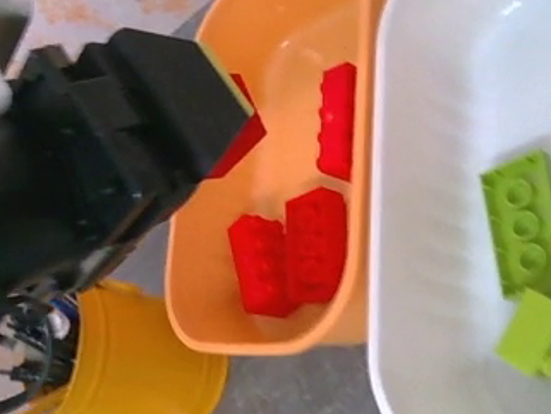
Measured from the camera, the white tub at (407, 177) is 32.6 centimetres away.
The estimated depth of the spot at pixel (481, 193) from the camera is 34.3 centimetres.
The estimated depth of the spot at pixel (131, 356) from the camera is 41.9 centimetres.
